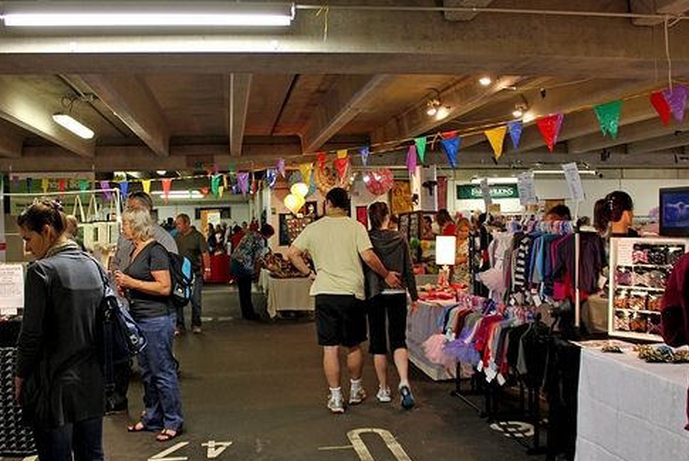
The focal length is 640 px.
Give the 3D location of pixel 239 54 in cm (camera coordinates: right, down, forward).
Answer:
(-79, -132, 481)

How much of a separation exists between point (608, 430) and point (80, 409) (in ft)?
7.95

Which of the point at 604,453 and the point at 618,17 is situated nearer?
the point at 604,453

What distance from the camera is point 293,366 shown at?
6717 mm

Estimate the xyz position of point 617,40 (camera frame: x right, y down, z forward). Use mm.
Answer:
(2213, -1540, 5269)

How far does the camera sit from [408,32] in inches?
193

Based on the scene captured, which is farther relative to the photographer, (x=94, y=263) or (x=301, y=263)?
(x=301, y=263)

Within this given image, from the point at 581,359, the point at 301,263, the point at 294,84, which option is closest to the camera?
the point at 581,359

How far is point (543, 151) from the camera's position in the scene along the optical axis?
14.7 meters

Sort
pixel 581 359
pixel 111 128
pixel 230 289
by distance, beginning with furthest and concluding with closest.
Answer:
pixel 230 289 → pixel 111 128 → pixel 581 359

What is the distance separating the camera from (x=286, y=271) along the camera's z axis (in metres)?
10.4

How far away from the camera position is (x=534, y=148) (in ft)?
46.3

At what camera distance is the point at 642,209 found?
18571 millimetres

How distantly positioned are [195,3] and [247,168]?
9190 mm

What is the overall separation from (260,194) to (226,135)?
5.18 m

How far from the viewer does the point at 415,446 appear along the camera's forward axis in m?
4.19

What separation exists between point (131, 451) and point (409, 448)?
71.8 inches

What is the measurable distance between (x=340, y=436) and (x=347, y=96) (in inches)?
176

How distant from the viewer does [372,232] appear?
5.34 metres

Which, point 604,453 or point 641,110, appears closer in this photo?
point 604,453

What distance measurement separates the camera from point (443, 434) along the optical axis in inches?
173

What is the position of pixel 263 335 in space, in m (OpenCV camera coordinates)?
(-1.11, 1.44, 8.77)

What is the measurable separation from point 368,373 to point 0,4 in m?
4.36
